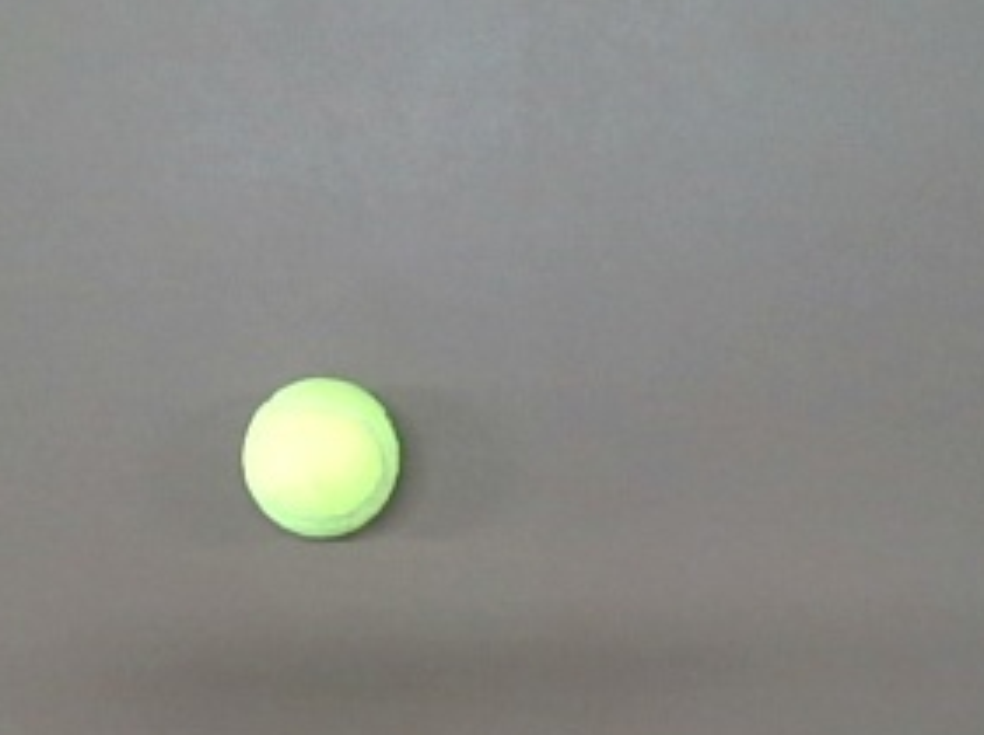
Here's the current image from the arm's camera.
sensor-to-tennis ball distance ... 22 in
